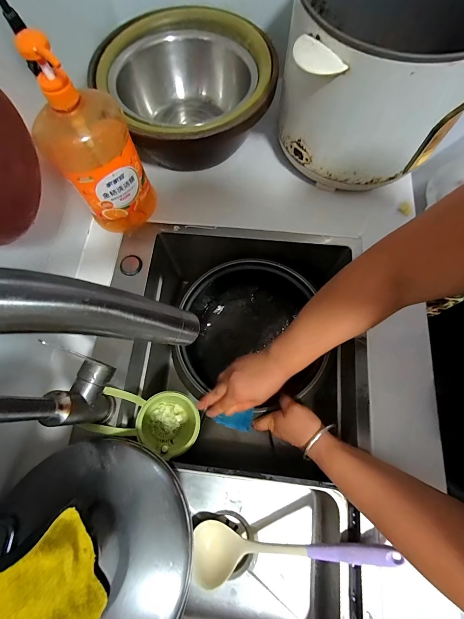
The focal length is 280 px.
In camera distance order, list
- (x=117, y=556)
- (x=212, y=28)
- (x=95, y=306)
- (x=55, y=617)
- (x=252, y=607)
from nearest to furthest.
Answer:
(x=95, y=306) → (x=55, y=617) → (x=117, y=556) → (x=252, y=607) → (x=212, y=28)

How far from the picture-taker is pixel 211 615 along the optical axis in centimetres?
41.3

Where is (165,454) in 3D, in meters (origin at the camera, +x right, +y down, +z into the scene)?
(-0.105, 0.230, 0.434)

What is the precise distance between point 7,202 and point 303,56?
379mm

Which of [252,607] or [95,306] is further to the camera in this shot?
[252,607]

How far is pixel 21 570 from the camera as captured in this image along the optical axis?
18.2 centimetres

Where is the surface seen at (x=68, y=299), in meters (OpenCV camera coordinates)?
(-0.062, -0.004, 0.105)

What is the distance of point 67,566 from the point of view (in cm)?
22.0

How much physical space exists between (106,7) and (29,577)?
90.5 centimetres

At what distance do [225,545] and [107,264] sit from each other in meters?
0.503

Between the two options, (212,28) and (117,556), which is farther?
(212,28)

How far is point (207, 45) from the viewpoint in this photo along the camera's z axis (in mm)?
535

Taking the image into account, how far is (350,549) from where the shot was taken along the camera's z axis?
0.353m

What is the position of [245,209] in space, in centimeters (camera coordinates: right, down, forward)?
(2.6, -18.7, 52.4)

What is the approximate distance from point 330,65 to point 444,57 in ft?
0.397

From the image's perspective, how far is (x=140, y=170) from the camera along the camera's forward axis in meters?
0.447

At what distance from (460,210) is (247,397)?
0.333 meters

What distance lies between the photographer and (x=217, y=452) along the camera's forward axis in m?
0.685

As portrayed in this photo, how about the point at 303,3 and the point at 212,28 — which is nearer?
the point at 303,3

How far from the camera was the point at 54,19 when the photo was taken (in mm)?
588

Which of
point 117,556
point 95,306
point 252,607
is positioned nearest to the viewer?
point 95,306

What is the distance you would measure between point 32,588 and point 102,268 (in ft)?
1.386

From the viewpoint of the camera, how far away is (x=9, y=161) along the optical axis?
0.260m
